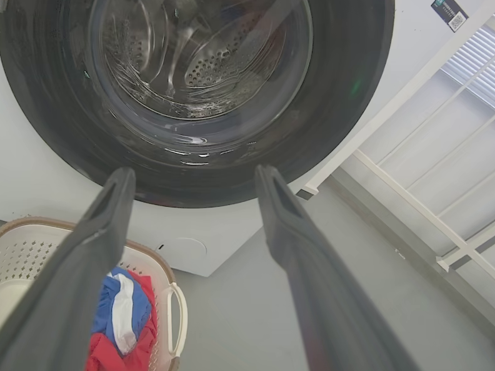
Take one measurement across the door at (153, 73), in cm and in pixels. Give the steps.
True span ≈ 48.8 cm
Edges: (5, 73), (380, 73)
Span in the image = 380 - 5 = 375 px
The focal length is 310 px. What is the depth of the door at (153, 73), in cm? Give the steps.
Depth = focal length * true span / span in the image = 310 * 48.8 / 375 = 40.3 cm
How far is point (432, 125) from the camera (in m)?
1.78
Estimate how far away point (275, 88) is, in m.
0.48
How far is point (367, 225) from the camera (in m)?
1.67
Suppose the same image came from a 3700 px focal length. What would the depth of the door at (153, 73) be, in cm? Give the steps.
Depth = focal length * true span / span in the image = 3700 * 48.8 / 375 = 481.5 cm
